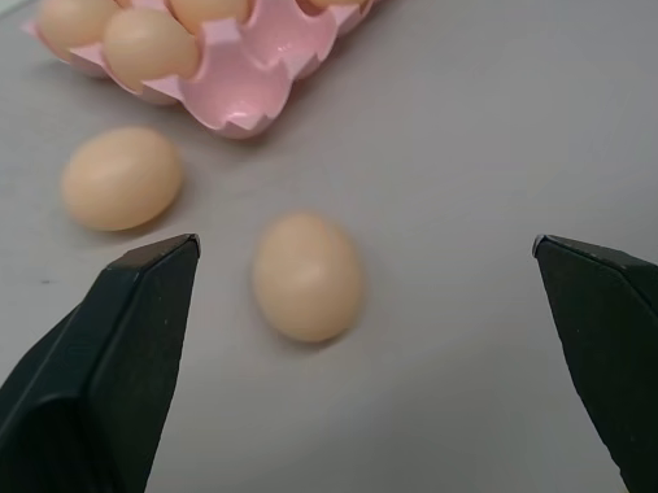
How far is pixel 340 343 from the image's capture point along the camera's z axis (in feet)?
0.574

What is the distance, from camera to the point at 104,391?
0.202 ft

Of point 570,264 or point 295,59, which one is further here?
point 295,59

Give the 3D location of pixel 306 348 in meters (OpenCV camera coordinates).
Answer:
(-0.007, 0.034, 0.174)

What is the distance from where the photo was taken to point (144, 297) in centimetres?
7.3

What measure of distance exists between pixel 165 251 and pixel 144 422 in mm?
29

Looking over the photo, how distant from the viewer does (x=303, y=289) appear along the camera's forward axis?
0.159 metres

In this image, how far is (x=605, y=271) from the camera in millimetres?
82

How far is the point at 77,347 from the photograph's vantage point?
63 mm

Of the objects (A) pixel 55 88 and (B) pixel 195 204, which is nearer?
(B) pixel 195 204

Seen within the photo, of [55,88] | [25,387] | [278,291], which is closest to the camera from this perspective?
[25,387]

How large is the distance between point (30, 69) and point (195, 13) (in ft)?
0.318

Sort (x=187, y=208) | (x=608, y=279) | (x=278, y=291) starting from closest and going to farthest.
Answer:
(x=608, y=279) < (x=278, y=291) < (x=187, y=208)

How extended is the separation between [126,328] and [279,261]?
93 mm

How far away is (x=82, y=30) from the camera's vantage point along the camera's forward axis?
0.737ft

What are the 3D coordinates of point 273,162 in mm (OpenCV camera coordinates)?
(-25, -37, 225)

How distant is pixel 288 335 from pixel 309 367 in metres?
0.014

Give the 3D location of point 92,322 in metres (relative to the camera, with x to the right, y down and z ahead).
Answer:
(-0.031, 0.010, 0.066)

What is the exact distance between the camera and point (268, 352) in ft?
0.568

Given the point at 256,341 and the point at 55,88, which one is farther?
the point at 55,88

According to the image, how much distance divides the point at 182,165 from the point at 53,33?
0.283ft

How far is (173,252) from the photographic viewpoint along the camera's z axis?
0.090 m

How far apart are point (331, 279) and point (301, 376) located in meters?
0.034
